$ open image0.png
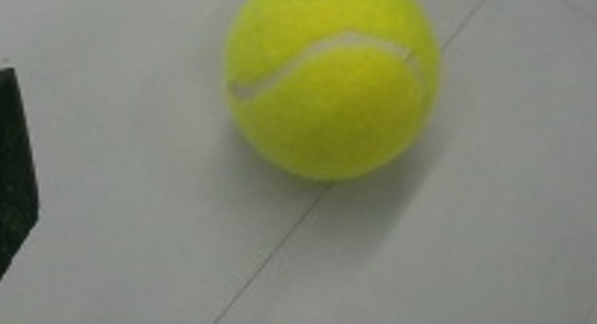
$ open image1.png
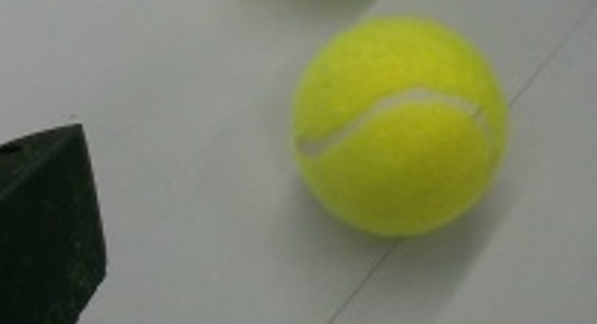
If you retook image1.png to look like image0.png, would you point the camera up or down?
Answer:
Down
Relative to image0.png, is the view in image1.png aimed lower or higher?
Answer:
Higher
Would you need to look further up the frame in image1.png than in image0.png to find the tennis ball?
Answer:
No
